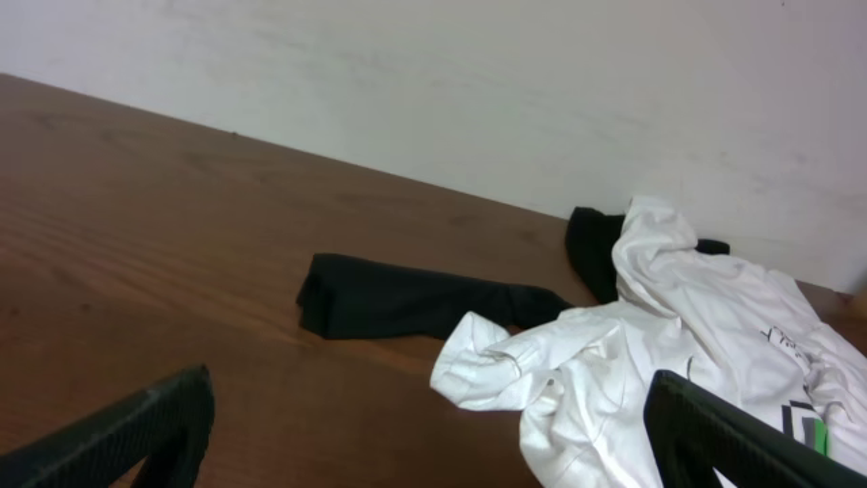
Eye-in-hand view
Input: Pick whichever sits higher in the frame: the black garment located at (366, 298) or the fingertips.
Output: the black garment located at (366, 298)
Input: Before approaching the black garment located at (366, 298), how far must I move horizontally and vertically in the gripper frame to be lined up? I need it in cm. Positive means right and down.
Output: -5.1, 11.5
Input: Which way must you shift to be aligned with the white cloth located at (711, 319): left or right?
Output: right
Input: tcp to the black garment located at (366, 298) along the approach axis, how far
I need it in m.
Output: 0.226
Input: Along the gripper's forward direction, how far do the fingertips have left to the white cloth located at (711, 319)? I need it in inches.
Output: 9.4
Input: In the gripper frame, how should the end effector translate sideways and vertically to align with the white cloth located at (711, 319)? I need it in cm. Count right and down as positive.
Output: 23.8, 14.2
